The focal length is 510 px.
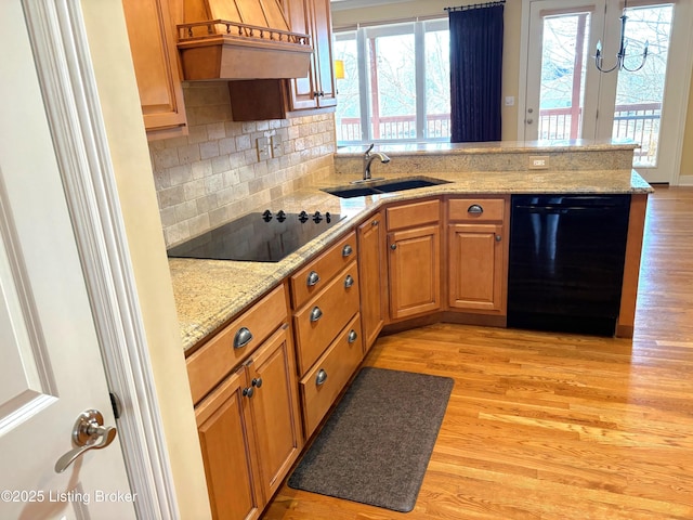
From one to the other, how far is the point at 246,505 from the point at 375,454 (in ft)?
2.26

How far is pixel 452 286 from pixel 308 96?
1407 mm

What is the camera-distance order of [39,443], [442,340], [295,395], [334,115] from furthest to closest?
[334,115] → [442,340] → [295,395] → [39,443]

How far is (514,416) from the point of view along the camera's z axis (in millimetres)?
2312

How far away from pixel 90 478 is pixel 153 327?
11.6 inches

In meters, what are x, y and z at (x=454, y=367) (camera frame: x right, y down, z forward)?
(0.58, 0.58, 2.76)

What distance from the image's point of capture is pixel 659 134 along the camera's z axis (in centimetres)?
641

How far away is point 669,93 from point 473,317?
493cm

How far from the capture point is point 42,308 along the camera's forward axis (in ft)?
2.76

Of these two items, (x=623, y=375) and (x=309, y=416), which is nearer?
(x=309, y=416)

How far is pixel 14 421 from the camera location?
811mm

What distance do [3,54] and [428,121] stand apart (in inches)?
273

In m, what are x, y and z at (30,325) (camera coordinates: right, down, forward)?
(-0.51, 0.11, 0.83)

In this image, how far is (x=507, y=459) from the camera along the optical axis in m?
2.04

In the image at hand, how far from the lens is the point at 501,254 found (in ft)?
9.84

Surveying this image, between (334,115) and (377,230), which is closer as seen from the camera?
(377,230)

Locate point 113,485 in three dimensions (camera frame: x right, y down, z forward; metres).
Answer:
(-0.46, 0.44, 1.01)

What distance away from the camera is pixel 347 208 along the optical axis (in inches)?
102

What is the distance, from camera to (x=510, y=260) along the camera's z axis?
2994 mm

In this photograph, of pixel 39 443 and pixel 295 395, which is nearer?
pixel 39 443

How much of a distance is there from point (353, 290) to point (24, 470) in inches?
69.3

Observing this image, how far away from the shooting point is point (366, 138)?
7629 millimetres

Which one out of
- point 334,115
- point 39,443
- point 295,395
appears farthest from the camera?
point 334,115
